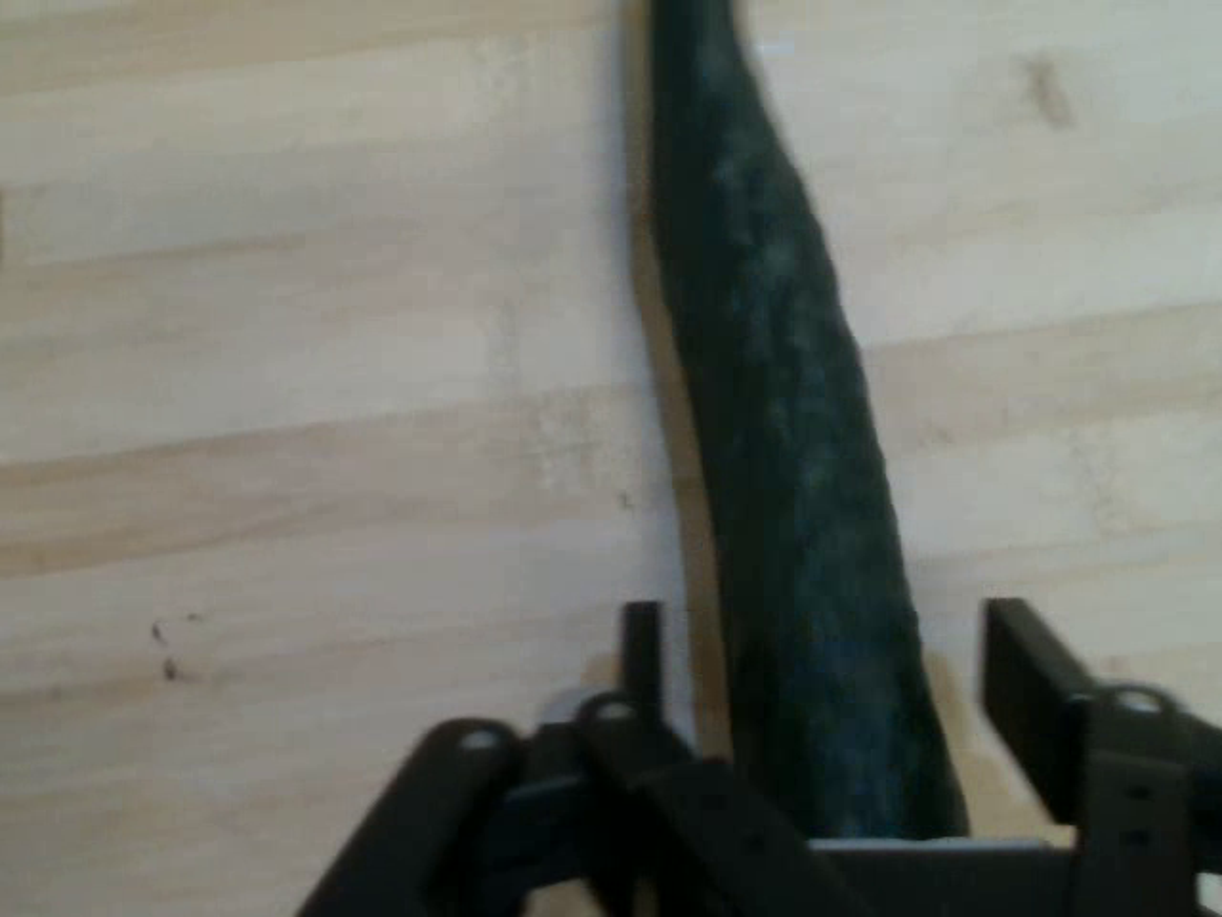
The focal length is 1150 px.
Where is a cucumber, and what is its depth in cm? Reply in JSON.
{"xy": [833, 717], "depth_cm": 17.5}
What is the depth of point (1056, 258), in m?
0.257
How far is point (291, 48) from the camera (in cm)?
28.2
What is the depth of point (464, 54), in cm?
28.1
